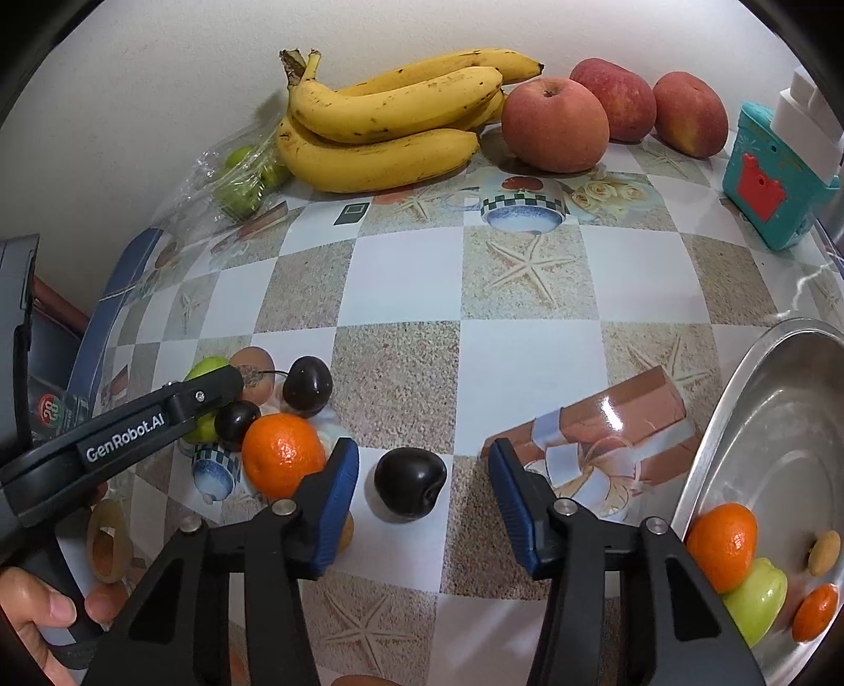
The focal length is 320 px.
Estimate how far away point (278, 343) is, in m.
0.18
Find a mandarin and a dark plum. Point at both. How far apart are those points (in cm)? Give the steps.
Mandarin: at (283, 454), depth ≈ 11.9 cm
Dark plum: at (409, 486), depth ≈ 11.1 cm
Gap across the image ≈ 5.2 cm
Depth gap = 11.9 - 11.1 = 0.8 cm
Distance = √(gap across the image² + depth gap²) = √(5.2² + 0.8²) = 5.3 cm
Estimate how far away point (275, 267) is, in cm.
20.8
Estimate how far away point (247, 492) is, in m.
0.15
